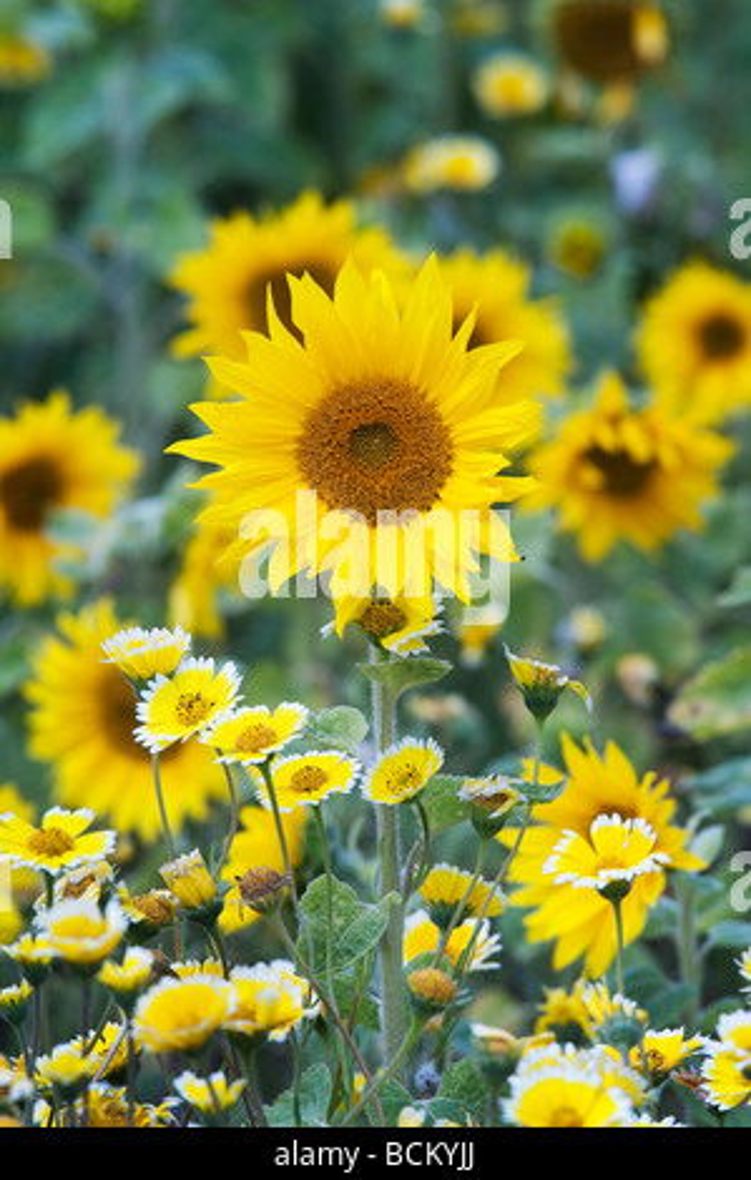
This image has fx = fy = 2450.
[INFO] breadth of the green leaf at pixel (x=345, y=922): 0.035 m
[INFO] the sunflower center disc at pixel (x=375, y=450) width, estimated: 0.063 m
[INFO] true width of the large sunflower at pixel (x=365, y=440): 0.154 m
[INFO] camera-to-green leaf at pixel (x=345, y=922) distance: 1.009 m
[INFO] sensor-to-large sunflower at pixel (x=365, y=440) distance: 1.072 m
